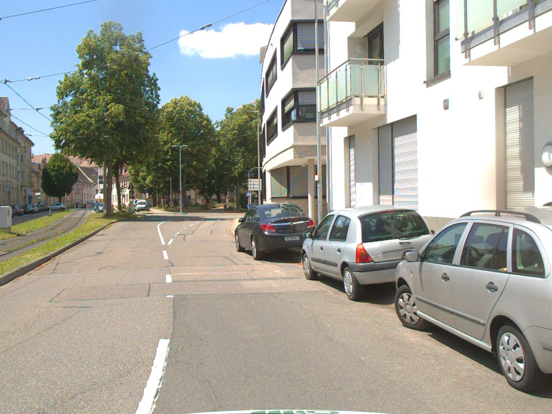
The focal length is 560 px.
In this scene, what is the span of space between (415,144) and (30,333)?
1031 centimetres

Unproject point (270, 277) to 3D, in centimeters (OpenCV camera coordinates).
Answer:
(-11, 145, 1210)

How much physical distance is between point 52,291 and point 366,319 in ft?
20.5

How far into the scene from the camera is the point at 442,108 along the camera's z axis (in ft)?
41.0

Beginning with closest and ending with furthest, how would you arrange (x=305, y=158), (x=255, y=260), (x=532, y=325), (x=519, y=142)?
(x=532, y=325)
(x=519, y=142)
(x=255, y=260)
(x=305, y=158)

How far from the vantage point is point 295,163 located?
28648 millimetres

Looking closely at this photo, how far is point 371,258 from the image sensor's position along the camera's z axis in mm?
8890

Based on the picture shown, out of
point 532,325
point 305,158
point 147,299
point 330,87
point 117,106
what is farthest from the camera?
point 117,106

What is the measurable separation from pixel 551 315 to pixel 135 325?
4951 millimetres

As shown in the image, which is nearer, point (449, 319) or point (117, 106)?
point (449, 319)

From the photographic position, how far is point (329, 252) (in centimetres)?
1013

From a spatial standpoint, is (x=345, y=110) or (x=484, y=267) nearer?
(x=484, y=267)

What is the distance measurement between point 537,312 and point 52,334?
213 inches

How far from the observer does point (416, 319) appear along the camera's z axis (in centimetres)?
719

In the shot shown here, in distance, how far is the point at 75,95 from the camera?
52.3 metres

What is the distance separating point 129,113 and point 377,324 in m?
46.6

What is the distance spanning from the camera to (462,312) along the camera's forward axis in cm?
573

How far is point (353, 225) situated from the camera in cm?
926

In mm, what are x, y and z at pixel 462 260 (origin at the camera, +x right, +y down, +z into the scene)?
(1904, 525, 5745)

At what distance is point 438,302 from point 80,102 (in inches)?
1929

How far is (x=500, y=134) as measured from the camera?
416 inches

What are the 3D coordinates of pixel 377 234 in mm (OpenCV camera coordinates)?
(1632, 418, 9001)

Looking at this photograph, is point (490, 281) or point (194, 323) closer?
point (490, 281)
